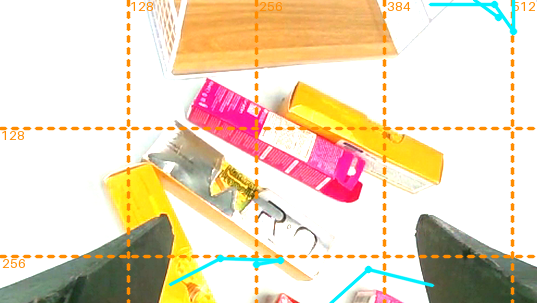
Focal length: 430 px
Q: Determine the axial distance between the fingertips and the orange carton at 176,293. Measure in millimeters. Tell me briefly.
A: To be level with the orange carton at 176,293, the gripper must still advance 58 mm.
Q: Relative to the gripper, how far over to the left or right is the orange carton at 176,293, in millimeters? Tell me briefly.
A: Measured left/right from the fingertips, the orange carton at 176,293 sits 92 mm left.
